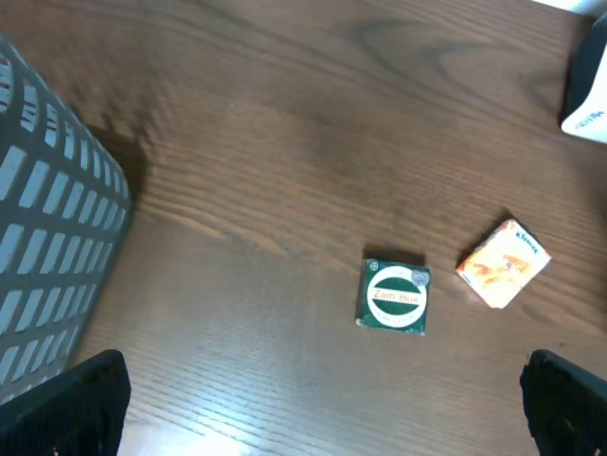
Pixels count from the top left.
Question: How far does the grey basket at column 22, row 196 sit from the gripper fingertips (cm)? Format: JSON
Answer: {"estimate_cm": 19.4}

